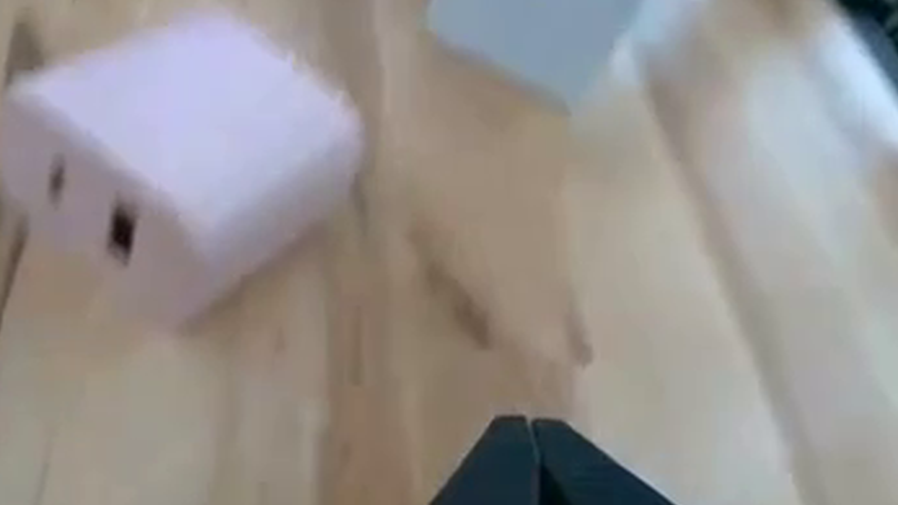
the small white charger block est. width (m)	0.059
